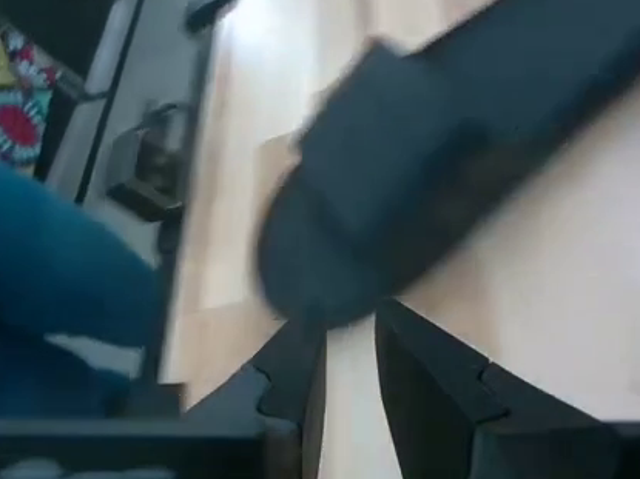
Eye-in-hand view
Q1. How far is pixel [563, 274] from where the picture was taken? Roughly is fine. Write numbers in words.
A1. two hundred eight millimetres

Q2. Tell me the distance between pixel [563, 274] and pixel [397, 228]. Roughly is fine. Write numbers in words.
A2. seventy-one millimetres

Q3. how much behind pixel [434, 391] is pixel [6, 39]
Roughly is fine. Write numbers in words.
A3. one thousand nine hundred eighty-three millimetres

